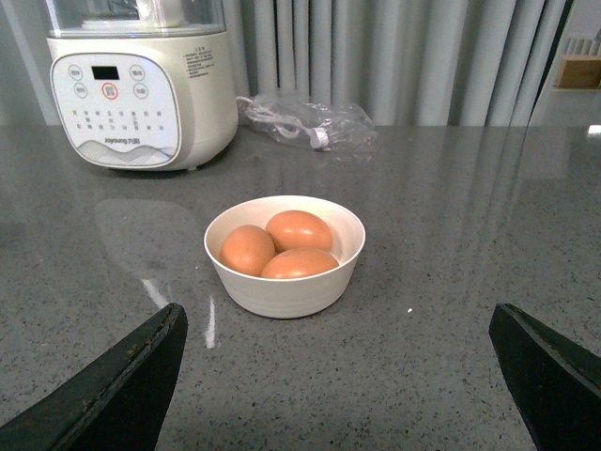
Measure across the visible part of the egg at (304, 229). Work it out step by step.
Actual size ≈ 5.0 cm
Opposite edges: (267, 231), (330, 229)
Size in the image = √((330 - 267)² + (231 - 229)²) = 63 px
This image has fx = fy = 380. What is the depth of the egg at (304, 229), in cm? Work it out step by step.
Distance from the camera = focal length × actual size / size in the image = 380 × 5.0 / 63 = 30.2 cm
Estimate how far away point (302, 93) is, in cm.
66.2
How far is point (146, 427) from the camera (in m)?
0.082
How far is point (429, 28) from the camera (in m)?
0.632
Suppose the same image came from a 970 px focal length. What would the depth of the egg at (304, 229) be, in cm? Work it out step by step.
Distance from the camera = focal length × actual size / size in the image = 970 × 5.0 / 63 = 77.0 cm
